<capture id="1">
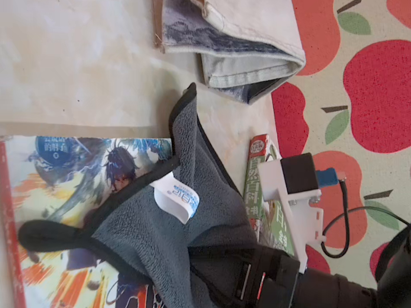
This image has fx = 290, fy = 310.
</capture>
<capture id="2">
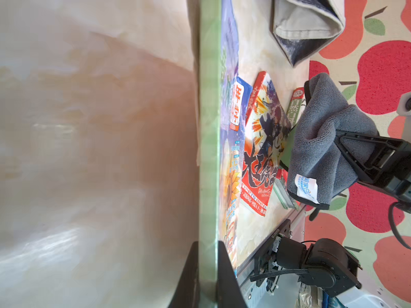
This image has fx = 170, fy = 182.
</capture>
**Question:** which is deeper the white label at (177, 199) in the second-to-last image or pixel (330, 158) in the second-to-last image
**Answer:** The farther one is pixel (330, 158) in the second-to-last image.

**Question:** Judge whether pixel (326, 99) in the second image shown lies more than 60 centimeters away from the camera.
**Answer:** no

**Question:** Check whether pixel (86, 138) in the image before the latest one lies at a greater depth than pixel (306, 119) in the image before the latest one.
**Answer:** no

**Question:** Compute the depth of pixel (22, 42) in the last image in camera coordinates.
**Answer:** Its depth is about 9.9 centimeters.

